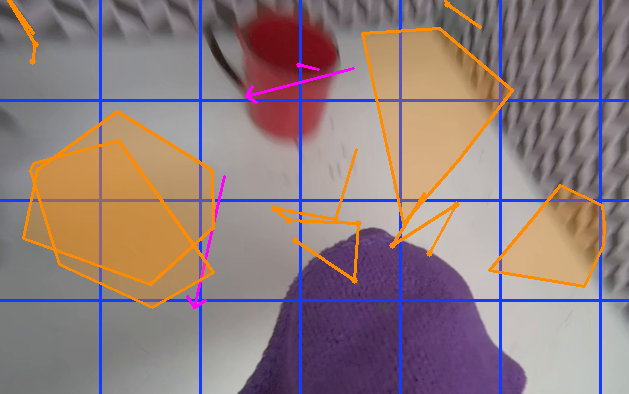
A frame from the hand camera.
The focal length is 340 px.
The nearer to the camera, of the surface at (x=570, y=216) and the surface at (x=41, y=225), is the surface at (x=41, y=225).
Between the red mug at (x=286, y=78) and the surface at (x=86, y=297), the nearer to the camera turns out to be the surface at (x=86, y=297).
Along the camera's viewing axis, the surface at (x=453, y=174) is 45.8 cm out.
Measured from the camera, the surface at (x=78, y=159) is 34.8 cm away.
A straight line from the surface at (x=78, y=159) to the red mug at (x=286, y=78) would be 20.2 cm long.
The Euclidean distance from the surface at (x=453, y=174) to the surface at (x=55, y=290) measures 43.9 cm.
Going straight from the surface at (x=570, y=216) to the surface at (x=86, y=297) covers 59.9 cm.
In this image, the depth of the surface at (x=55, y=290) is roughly 28.9 cm.
